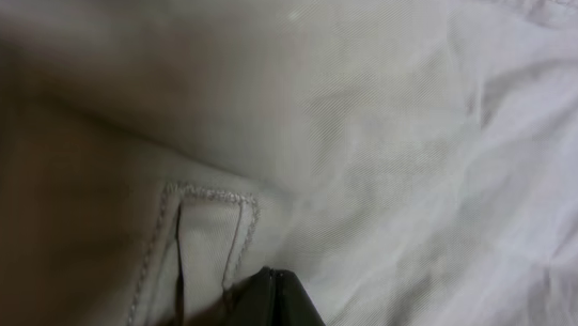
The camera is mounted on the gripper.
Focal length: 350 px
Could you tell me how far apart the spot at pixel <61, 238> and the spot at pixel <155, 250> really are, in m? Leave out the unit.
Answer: 0.022
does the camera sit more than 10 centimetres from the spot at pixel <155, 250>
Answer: No
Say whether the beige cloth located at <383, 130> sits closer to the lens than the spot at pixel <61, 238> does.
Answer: No
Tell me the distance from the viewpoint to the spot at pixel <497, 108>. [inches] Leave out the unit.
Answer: 5.3
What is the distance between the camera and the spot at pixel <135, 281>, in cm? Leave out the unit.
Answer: 8.4
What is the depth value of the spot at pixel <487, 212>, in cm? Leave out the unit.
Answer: 13.9
